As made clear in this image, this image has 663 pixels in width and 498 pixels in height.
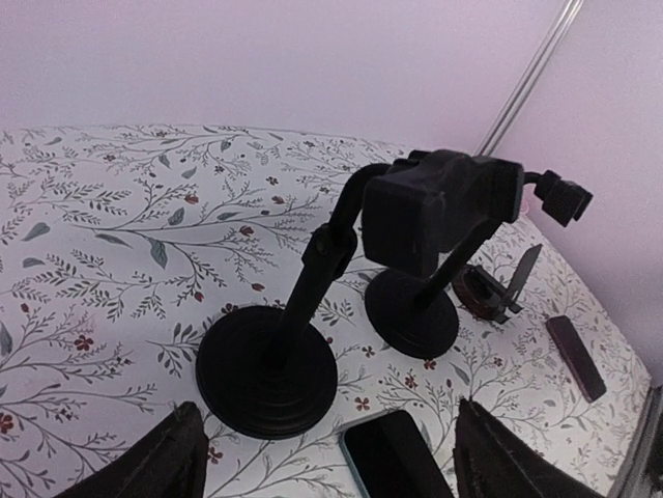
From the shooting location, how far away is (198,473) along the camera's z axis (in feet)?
0.279

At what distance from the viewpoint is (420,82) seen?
614 millimetres

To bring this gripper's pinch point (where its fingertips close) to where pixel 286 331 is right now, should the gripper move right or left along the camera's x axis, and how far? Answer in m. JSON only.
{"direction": "left", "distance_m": 0.026}

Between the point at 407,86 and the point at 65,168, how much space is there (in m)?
0.574

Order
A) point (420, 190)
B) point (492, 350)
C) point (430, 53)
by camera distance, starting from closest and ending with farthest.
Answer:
1. point (420, 190)
2. point (492, 350)
3. point (430, 53)

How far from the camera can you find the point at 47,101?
0.338 metres

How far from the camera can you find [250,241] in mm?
360

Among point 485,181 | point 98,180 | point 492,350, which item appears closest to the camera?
point 485,181

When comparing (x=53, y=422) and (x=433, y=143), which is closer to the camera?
(x=53, y=422)

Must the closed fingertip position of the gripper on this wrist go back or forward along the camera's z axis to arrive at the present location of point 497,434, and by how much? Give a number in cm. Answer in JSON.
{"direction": "back", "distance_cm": 2.4}

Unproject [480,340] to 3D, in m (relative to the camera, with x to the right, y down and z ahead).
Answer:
(0.178, 0.113, 0.378)

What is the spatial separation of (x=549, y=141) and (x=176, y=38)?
793mm

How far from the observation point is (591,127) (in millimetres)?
607

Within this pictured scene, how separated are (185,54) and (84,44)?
140mm

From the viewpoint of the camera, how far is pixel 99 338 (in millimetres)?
225

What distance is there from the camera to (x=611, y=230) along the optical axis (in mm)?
591

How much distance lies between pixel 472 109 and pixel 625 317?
23.06 inches

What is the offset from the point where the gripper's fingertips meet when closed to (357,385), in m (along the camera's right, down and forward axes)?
(0.025, 0.068, 0.191)

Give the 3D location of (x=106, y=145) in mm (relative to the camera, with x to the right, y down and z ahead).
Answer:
(-284, -126, 379)

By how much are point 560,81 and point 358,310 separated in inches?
29.62

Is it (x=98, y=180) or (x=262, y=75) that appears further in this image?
(x=262, y=75)

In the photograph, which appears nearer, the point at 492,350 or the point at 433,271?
the point at 433,271

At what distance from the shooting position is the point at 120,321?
0.798 ft

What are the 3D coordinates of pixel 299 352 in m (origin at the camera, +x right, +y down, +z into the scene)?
(-0.022, 0.085, 0.269)

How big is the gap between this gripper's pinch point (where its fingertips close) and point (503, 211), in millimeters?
103

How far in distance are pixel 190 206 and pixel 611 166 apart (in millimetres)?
800

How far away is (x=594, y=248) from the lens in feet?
2.064
